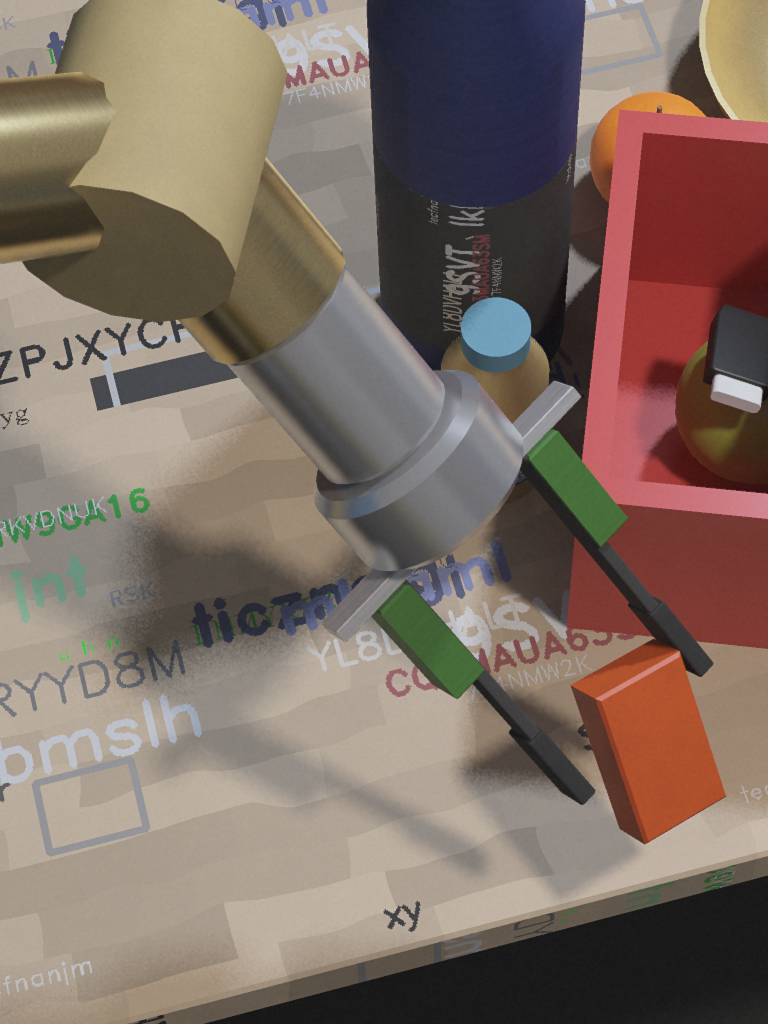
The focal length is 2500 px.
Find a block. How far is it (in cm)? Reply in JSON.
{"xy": [648, 740], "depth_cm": 95.8}
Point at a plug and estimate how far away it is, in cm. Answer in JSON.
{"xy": [737, 359], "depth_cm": 108.0}
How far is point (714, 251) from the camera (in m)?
1.180
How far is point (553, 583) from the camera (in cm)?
113.6
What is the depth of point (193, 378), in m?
1.193
